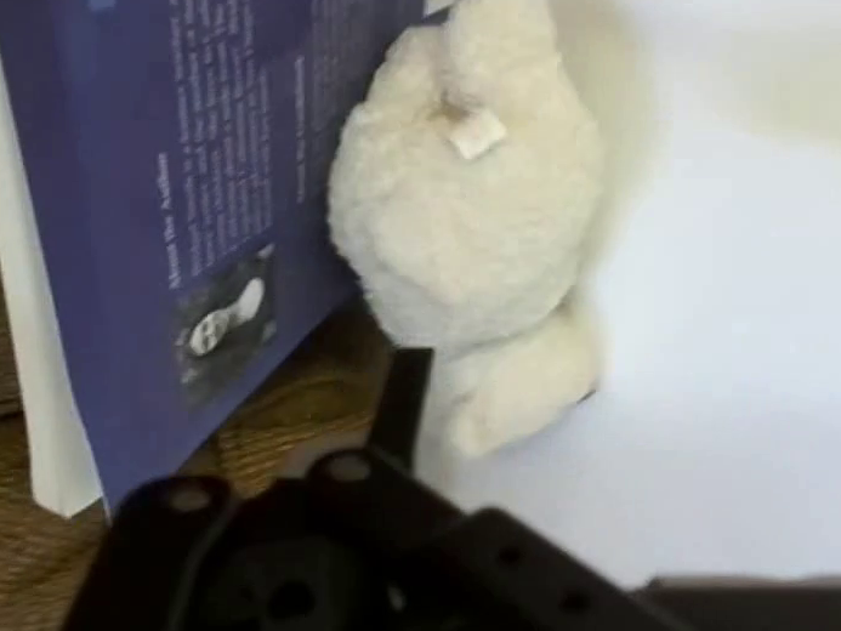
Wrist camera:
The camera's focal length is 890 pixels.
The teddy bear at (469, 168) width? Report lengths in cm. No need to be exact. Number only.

10

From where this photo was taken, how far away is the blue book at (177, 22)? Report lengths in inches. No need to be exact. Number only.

9

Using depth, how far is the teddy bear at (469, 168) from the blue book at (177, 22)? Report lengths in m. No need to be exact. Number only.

0.10

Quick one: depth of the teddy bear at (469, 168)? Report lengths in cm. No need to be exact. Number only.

29

